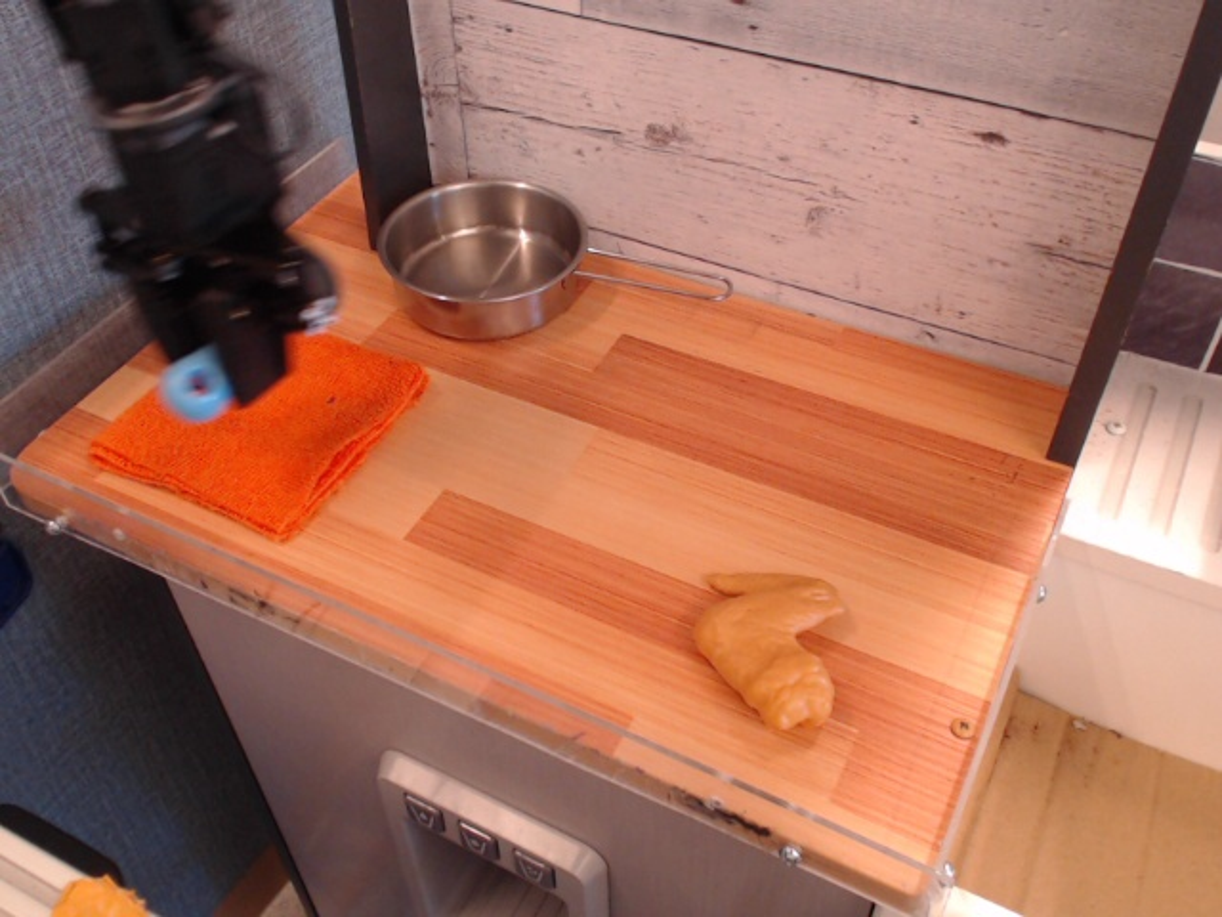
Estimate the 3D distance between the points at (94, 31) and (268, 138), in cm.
6.6
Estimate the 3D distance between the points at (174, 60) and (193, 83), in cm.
1.6
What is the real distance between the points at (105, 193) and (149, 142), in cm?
6.4
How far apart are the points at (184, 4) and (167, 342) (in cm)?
12.4
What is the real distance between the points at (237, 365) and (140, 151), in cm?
7.7
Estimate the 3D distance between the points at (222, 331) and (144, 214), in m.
0.04
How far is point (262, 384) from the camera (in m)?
0.42
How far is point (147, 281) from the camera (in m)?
0.40
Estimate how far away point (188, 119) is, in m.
0.36
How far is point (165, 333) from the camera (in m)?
0.41
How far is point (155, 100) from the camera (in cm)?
35.5
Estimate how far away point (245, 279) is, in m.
0.39
